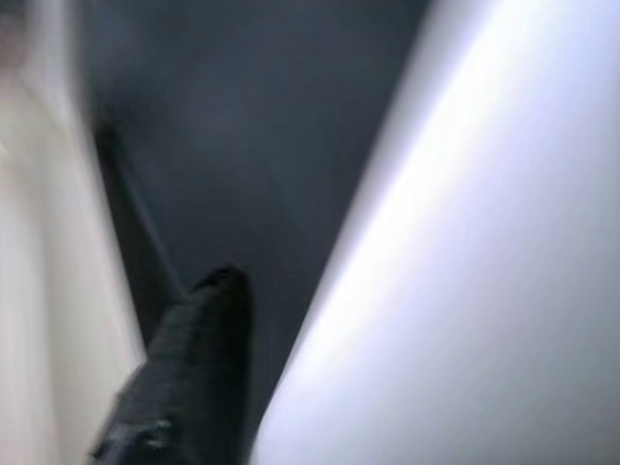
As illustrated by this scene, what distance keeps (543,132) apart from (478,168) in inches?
0.92

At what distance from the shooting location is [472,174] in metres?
0.144

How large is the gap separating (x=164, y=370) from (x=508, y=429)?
9.9 cm

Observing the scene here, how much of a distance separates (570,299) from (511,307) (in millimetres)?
15

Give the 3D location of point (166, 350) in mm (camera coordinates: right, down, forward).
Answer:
(-21, 18, 66)

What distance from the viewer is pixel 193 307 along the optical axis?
0.243 feet

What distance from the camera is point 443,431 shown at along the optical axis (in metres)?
0.126

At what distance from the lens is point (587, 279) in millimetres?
119

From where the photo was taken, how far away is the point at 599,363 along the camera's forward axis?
0.115 metres

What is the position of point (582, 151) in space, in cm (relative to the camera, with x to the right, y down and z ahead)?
(8.4, -2.5, 13.4)

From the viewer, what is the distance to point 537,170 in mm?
137

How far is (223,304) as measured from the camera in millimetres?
80

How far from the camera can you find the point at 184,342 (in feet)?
0.227

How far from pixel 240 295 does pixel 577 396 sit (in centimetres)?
9.4

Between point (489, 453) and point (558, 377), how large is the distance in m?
0.027

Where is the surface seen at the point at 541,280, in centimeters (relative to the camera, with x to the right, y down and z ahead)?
(6.6, 1.4, 12.5)

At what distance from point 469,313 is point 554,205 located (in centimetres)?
4.1

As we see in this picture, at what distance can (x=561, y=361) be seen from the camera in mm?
119
